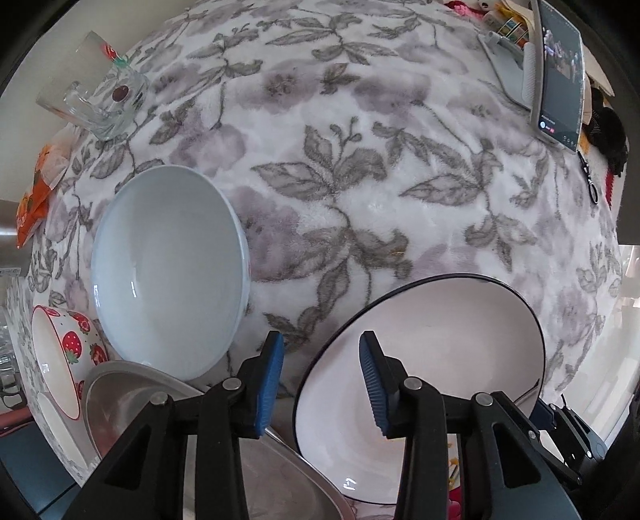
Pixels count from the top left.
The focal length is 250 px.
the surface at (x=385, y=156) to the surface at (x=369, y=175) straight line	0.018m
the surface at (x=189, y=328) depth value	0.134m
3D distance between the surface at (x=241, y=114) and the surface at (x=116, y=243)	0.125m
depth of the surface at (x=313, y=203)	0.146m
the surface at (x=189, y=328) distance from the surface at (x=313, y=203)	0.108m
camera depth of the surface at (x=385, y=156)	0.141m
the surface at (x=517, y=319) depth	0.119m
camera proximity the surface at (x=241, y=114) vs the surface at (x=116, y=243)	The surface at (x=116, y=243)
